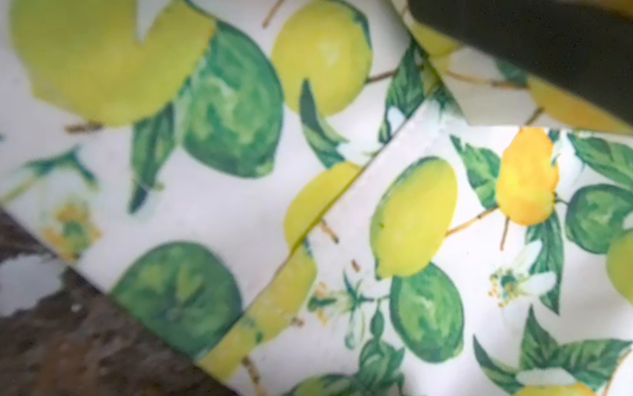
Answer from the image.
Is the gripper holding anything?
A dark part at the top right, probably the gripper's, is over the printed fabric, but it's unclear whether it is gripping it.
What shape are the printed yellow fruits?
They are mostly rounded ovals.
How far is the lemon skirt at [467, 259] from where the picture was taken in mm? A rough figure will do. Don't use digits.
One hundred two millimetres
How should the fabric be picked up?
Pinch it gently at an edge or fold and lift slowly so it doesn't bunch up.
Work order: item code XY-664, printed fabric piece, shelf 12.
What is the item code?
XY-664
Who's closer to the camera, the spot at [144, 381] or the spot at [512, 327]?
The spot at [144, 381]
